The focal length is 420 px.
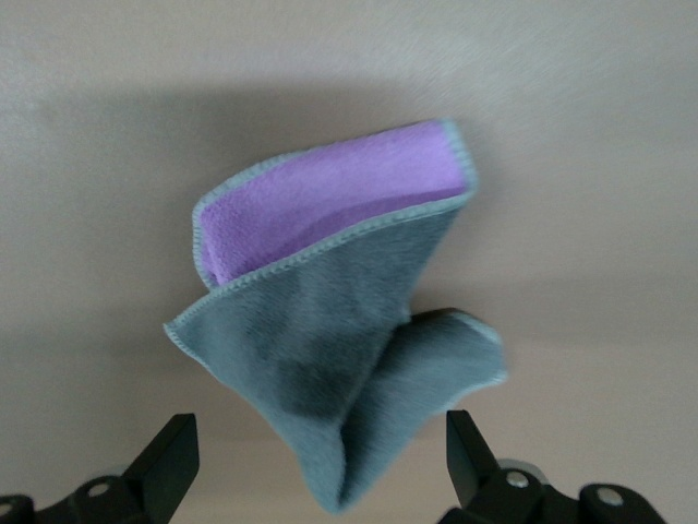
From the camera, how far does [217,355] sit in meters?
0.21

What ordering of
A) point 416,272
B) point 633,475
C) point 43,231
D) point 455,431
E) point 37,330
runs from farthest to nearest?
point 633,475
point 37,330
point 43,231
point 416,272
point 455,431

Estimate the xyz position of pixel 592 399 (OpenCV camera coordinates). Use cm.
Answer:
(13.5, 7.6, 23.5)

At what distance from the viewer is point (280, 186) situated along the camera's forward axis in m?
0.20

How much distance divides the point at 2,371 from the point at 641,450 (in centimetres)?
37.5

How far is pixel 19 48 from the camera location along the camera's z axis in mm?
179

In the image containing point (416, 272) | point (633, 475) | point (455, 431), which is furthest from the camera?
point (633, 475)

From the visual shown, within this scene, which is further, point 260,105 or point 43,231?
point 43,231

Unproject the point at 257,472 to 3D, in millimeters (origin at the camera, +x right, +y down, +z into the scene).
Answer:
(-59, 131, 264)

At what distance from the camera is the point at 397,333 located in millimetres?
216

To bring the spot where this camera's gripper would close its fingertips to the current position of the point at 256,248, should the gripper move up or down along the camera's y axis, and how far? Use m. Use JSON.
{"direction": "up", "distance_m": 0.067}

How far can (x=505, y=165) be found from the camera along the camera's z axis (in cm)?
19.0

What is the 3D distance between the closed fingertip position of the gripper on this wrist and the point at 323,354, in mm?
34

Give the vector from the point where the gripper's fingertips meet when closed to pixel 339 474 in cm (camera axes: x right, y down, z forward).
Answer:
(0.5, 4.1, 3.8)

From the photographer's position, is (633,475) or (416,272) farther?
(633,475)

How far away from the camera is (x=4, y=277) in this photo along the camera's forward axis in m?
0.22

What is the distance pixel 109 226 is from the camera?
20.7cm

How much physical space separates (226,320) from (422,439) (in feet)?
0.45

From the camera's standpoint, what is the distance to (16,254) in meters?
0.21

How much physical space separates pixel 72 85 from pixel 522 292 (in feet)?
0.76

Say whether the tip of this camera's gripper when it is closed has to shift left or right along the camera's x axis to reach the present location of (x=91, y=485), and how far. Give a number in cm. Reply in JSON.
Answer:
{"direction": "left", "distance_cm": 5.3}

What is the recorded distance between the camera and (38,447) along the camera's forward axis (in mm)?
261

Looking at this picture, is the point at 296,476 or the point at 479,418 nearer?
the point at 479,418

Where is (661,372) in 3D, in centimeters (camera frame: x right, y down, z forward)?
(16.8, 5.9, 22.7)

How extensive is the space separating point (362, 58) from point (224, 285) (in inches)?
4.68

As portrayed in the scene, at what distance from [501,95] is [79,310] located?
236mm

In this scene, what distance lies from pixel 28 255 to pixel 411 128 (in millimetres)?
201
